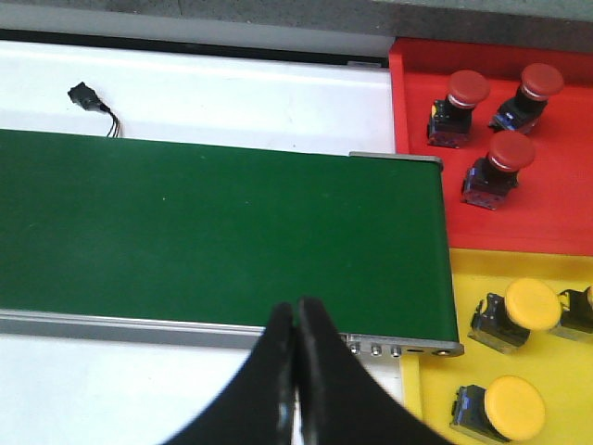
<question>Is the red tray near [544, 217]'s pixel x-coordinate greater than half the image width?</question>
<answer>Yes</answer>
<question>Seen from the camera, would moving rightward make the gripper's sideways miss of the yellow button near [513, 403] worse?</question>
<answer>No</answer>
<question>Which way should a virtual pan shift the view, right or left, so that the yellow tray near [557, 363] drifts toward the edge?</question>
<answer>Left</answer>
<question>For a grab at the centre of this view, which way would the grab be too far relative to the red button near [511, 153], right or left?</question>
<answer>Left</answer>
